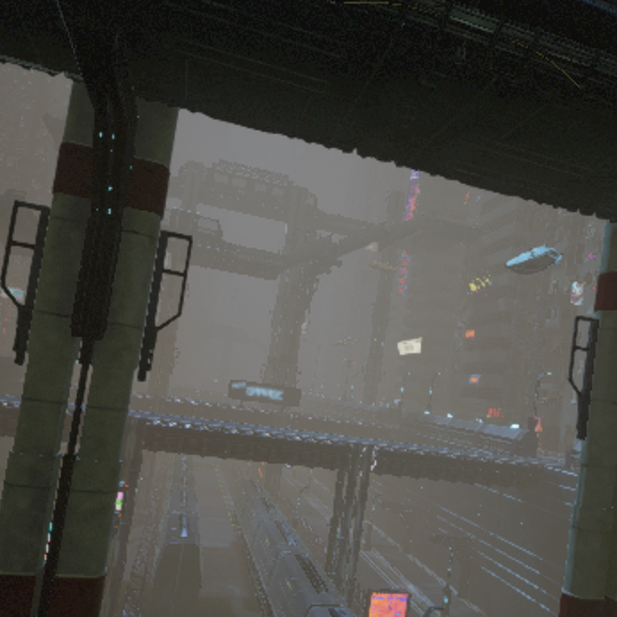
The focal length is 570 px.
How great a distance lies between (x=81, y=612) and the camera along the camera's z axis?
11744 millimetres

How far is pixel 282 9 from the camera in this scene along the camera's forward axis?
29.1 feet

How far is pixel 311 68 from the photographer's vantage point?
1023 cm

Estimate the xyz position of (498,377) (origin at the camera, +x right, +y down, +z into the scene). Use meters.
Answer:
(21.96, 8.05, 63.35)

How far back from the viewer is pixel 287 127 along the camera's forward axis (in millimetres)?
12564

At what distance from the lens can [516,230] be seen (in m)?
65.9

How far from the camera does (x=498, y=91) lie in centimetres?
985

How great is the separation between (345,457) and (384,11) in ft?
94.8

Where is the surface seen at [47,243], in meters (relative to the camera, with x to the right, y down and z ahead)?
(-5.42, -1.28, 12.67)

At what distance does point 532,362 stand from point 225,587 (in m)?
40.2

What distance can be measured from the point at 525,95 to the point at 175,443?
2767cm

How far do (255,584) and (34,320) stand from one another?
31.7m

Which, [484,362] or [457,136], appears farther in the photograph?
[484,362]

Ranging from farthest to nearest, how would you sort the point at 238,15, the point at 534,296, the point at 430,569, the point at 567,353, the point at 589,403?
the point at 534,296 > the point at 567,353 > the point at 430,569 > the point at 589,403 > the point at 238,15

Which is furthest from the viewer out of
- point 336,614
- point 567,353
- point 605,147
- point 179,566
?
point 567,353

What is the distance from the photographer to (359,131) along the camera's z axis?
12147 mm

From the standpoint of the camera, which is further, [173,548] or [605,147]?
[173,548]

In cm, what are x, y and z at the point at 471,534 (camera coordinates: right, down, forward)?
(1357, 1869, 4446)

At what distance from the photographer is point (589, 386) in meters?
15.2

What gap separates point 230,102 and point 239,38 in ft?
7.32

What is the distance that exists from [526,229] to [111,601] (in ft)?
182

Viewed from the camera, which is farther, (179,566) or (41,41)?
(179,566)

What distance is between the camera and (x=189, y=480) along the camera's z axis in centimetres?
5734
